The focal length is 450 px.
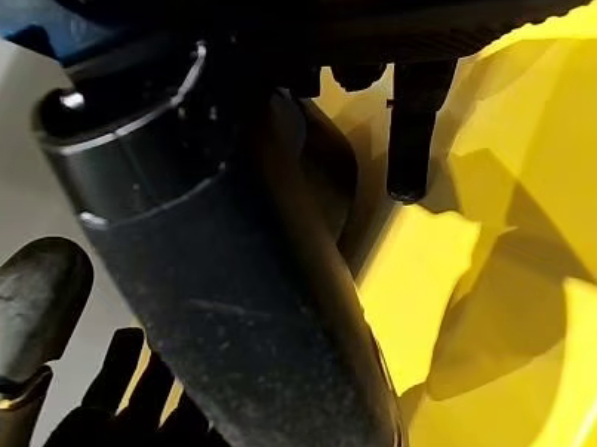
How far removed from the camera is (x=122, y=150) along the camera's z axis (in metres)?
0.06

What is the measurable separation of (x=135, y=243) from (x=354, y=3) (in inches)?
1.84

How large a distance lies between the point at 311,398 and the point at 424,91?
7.8 cm

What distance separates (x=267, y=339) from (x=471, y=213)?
0.11 metres

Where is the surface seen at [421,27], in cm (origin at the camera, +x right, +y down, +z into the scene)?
(1.8, -2.9, 6.3)

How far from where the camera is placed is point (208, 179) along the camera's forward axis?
66mm

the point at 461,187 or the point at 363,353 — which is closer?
the point at 363,353

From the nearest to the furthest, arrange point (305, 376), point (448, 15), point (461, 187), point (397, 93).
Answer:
point (448, 15), point (305, 376), point (397, 93), point (461, 187)

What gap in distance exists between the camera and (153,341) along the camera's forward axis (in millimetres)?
78

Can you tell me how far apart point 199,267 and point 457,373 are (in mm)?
115

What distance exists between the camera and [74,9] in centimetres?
6.0

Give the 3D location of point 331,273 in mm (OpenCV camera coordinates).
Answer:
(6, 9, 80)

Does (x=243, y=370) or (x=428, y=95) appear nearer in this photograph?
(x=243, y=370)

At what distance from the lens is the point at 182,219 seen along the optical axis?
6.7 cm

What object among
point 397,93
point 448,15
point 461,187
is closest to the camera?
point 448,15

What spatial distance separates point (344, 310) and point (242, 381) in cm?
2.2

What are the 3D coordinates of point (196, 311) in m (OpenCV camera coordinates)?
(-0.017, 0.014, 0.074)

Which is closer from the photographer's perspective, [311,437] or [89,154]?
[89,154]

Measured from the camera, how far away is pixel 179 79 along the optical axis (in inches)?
2.49

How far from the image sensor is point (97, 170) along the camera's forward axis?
0.06m

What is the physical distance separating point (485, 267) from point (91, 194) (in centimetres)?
12.9

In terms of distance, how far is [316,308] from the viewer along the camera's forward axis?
79mm

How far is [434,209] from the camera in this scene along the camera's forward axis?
0.17m
